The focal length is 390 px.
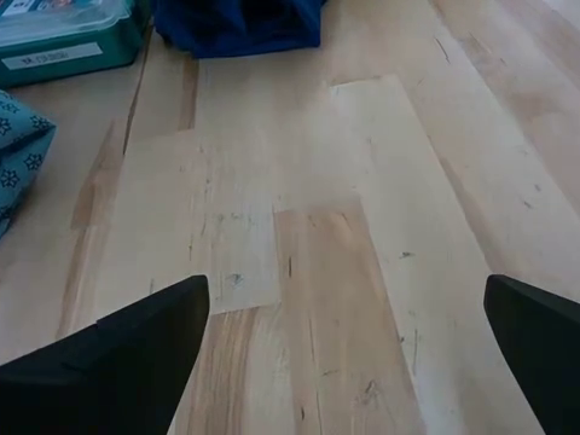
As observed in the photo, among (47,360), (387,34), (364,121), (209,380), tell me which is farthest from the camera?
(387,34)

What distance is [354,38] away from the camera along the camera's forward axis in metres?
0.278

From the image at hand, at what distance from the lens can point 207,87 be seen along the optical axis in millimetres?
273

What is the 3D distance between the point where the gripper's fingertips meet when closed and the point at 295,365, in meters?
0.056

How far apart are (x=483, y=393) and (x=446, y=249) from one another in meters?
0.059

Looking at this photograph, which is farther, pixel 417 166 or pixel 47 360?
pixel 417 166

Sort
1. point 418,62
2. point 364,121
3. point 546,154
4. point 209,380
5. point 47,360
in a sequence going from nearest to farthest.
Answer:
1. point 47,360
2. point 209,380
3. point 546,154
4. point 364,121
5. point 418,62

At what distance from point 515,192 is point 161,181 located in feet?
0.602

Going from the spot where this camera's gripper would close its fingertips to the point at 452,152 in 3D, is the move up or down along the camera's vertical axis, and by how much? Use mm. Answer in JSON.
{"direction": "up", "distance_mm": 53}

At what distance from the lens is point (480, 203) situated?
0.577ft

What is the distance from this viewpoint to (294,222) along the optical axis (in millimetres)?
189

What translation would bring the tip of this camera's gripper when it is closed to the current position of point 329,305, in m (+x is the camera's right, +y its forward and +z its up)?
(-0.001, 0.052, -0.016)

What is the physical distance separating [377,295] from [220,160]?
12.0 centimetres

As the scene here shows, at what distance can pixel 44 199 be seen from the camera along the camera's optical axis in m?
0.233

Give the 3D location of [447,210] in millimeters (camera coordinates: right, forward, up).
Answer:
(73, 177, 3)

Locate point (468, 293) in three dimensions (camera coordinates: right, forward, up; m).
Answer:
(0.072, 0.152, -0.030)

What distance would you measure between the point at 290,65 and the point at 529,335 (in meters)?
0.234

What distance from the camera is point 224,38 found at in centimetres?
28.6

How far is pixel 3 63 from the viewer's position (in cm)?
30.0

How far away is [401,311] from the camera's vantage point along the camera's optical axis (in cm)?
15.3

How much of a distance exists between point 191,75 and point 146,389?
0.832 feet

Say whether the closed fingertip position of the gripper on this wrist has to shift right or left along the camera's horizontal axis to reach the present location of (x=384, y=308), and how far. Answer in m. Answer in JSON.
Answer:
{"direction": "right", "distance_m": 0.021}

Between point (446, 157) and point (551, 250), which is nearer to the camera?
point (551, 250)

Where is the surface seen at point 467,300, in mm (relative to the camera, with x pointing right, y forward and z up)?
(70, 150, -33)

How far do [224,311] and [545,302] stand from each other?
12.2cm

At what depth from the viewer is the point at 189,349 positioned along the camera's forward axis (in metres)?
0.095
